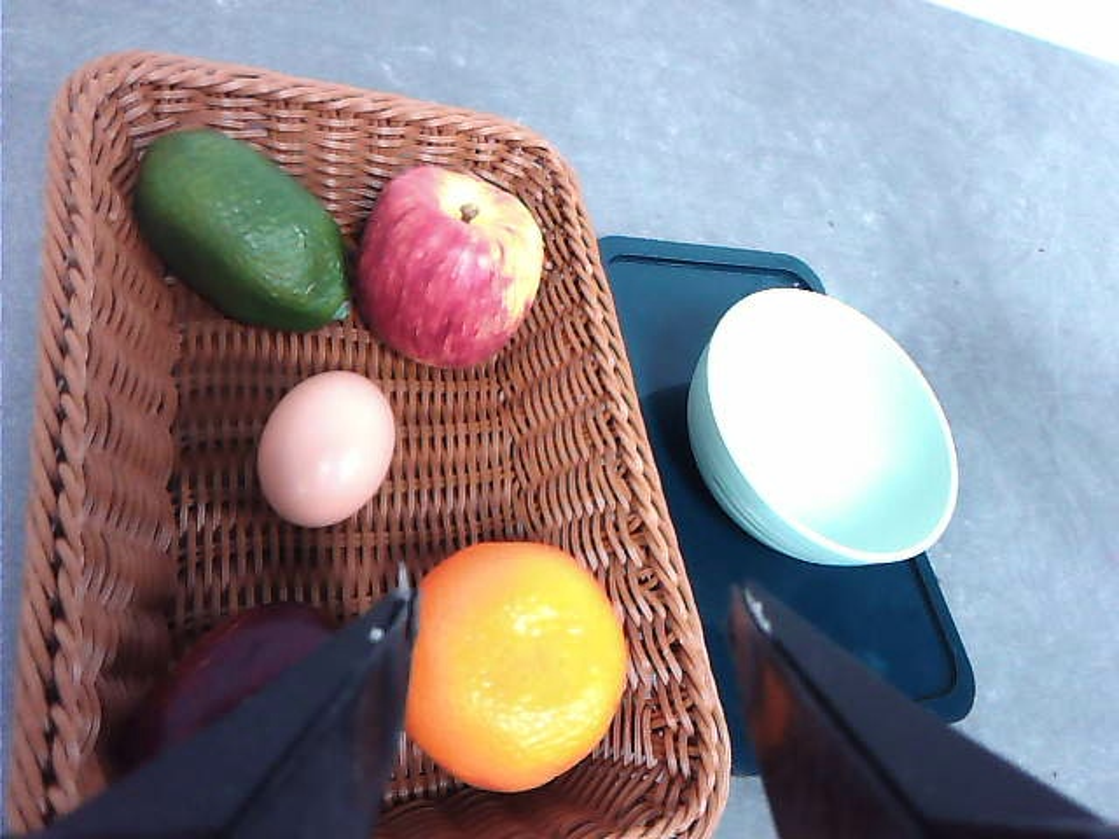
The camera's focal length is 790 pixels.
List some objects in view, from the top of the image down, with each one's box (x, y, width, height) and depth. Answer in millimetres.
1. brown wicker basket: [7, 52, 722, 787], 255 mm
2. red apple: [355, 166, 189, 201], 287 mm
3. dark blue tray: [600, 238, 374, 536], 440 mm
4. light green bowl: [689, 288, 269, 277], 424 mm
5. brown egg: [257, 371, 138, 157], 268 mm
6. orange fruit: [406, 544, 220, 248], 244 mm
7. red apple: [119, 603, 213, 166], 215 mm

